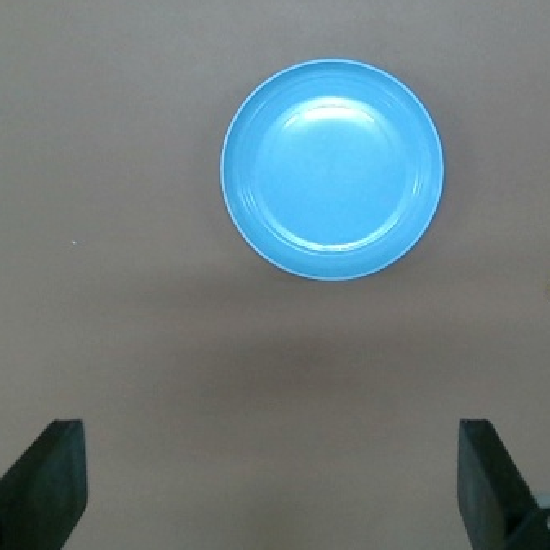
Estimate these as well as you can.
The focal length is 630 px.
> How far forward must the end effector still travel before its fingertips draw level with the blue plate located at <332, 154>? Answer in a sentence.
In the gripper's forward direction, the gap from the tips to the blue plate located at <332, 154> measures 42.1 cm.
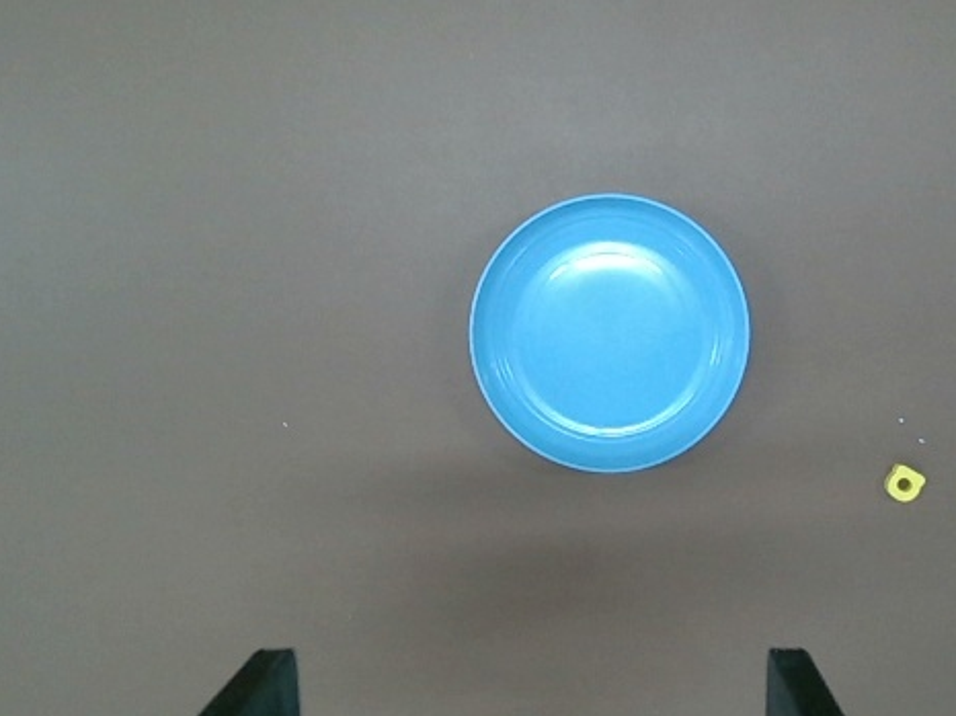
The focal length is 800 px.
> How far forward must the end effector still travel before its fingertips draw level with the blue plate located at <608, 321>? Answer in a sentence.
In the gripper's forward direction, the gap from the tips to the blue plate located at <608, 321> measures 42.0 cm.
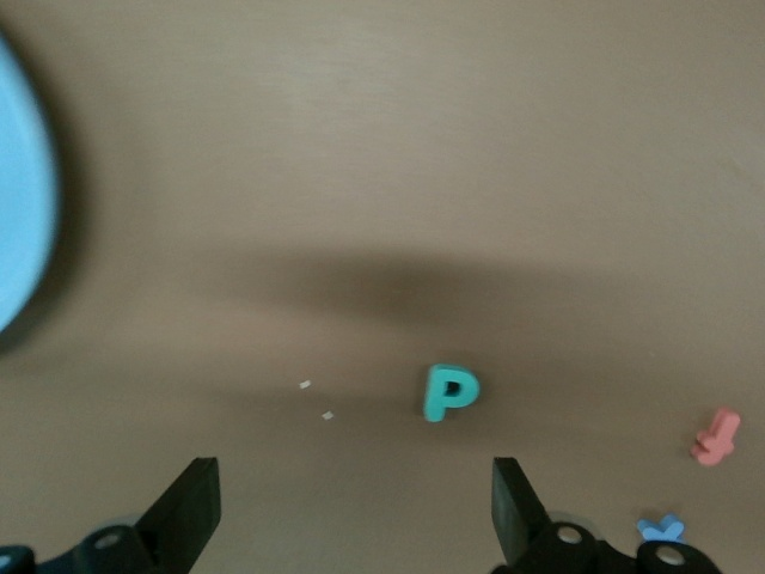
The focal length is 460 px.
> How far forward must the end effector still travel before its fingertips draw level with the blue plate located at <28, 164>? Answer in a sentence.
In the gripper's forward direction, the gap from the tips to the blue plate located at <28, 164> measures 5.1 cm.
